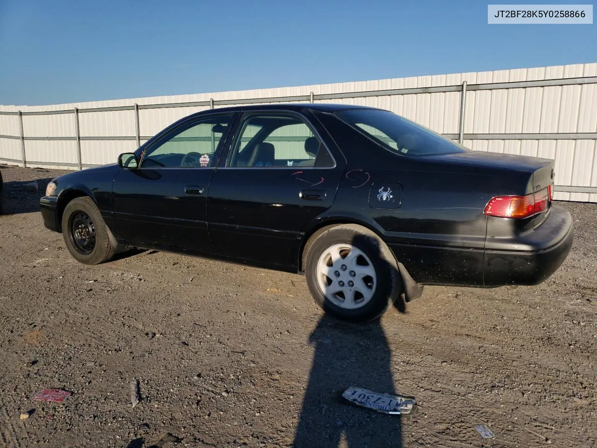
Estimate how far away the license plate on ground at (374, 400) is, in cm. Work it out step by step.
Opposite edges: (341, 394), (412, 409)
True span: about 38.0 cm
Span in pixels = sqrt((412 - 341)^2 + (409 - 394)^2) = 73 px
Focal length: about 470 px
Distance from the camera = focal length * true span / span in pixels = 470 * 38.0 / 73 = 244.7 cm
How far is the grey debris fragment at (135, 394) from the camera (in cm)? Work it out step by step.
Opposite edges: (134, 379), (136, 405)
True span: about 14.7 cm
Span in pixels = sqrt((136 - 134)^2 + (405 - 379)^2) = 26 px
Distance from the camera = focal length * true span / span in pixels = 470 * 14.7 / 26 = 265.7 cm
